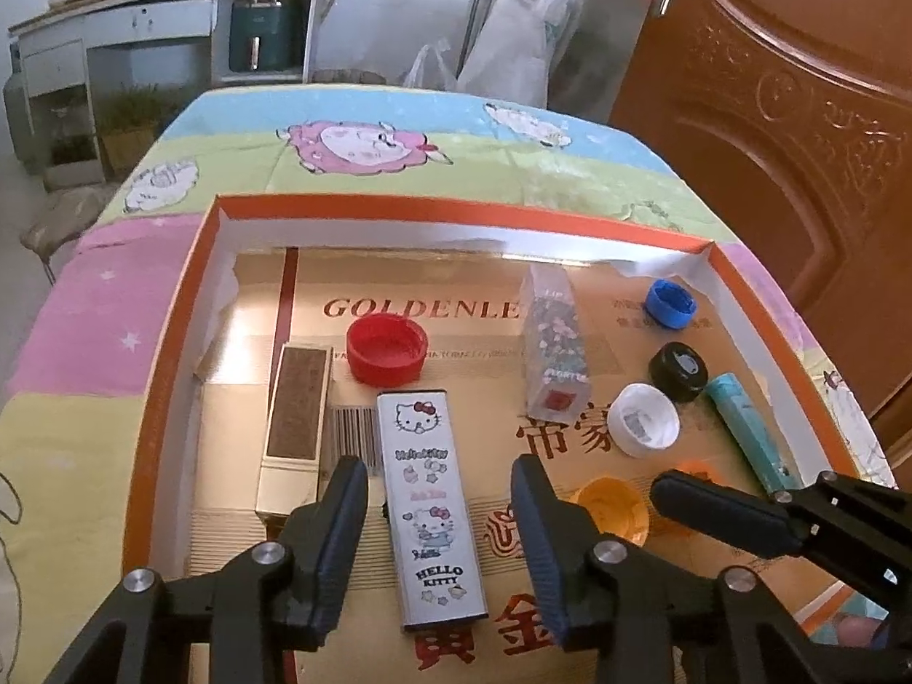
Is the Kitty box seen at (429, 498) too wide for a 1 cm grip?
Yes.

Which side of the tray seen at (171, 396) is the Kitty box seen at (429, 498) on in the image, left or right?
right

